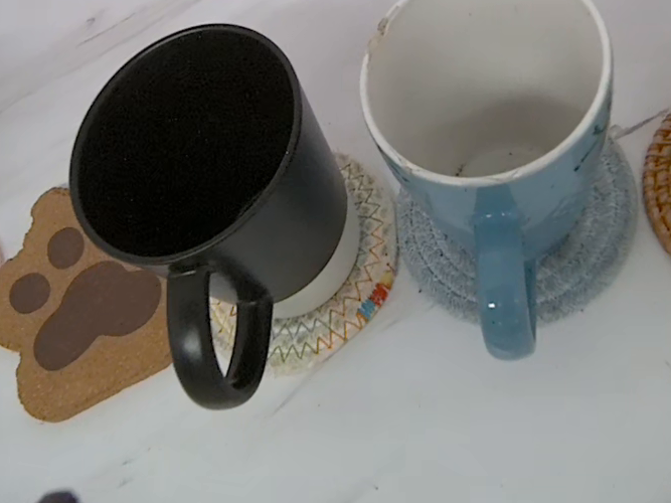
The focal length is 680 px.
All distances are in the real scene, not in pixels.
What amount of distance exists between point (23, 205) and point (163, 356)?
5.51 inches

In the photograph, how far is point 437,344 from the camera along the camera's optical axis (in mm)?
298

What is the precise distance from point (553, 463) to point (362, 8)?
24.5cm

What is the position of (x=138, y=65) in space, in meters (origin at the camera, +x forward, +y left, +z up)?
(0.265, 0.075, 0.068)

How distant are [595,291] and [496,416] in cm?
6.3

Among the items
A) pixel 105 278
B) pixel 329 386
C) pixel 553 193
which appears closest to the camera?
pixel 553 193

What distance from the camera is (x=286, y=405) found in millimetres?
312

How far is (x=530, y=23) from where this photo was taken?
23.4cm

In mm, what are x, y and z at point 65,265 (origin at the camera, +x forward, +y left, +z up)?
(374, 137, -3)

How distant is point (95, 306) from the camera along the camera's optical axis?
359 mm

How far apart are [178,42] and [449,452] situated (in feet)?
0.607

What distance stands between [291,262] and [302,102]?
0.059 metres

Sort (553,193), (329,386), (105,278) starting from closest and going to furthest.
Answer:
1. (553,193)
2. (329,386)
3. (105,278)

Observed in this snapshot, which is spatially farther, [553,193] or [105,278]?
[105,278]

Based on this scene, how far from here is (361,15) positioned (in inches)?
14.82

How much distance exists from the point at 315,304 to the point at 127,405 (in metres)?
0.099

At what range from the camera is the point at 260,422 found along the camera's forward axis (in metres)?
0.314

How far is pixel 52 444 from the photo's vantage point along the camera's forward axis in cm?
34.6

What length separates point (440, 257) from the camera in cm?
30.4

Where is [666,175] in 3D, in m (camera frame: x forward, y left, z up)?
(0.281, -0.146, 0.031)

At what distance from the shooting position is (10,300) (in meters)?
0.379

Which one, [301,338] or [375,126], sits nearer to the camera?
[375,126]

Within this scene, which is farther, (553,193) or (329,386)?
(329,386)
